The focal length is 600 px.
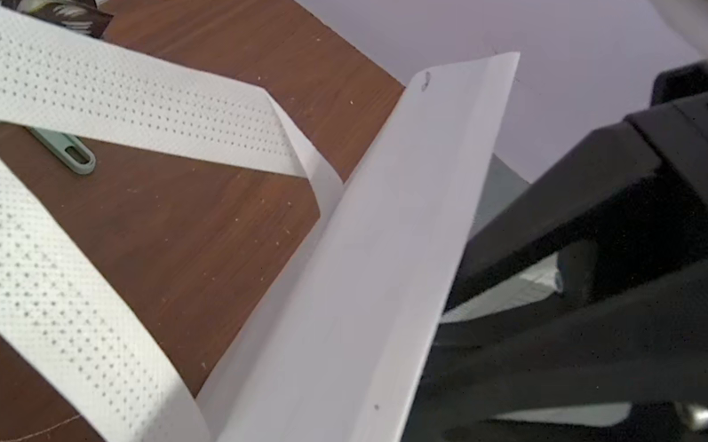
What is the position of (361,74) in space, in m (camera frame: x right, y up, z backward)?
(0.002, 0.150, -0.699)

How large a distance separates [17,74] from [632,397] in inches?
5.97

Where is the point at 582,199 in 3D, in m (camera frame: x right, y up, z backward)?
(0.050, 0.004, -0.151)

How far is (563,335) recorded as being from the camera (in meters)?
0.133

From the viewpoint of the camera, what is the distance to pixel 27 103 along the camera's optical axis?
141 millimetres

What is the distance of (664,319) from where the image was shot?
0.126 metres

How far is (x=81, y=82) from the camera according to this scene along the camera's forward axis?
0.506ft

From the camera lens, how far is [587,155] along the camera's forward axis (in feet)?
0.526

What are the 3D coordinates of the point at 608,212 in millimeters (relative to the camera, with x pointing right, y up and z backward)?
(55, 1, -150)

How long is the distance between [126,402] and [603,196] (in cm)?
11.5

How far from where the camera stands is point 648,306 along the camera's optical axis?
13.0 cm

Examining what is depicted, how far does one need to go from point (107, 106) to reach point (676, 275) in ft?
0.459

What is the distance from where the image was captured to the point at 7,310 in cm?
10.7

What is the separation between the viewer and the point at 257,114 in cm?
20.6

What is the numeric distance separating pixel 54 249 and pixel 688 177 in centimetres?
13.3

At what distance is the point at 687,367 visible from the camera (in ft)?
0.392
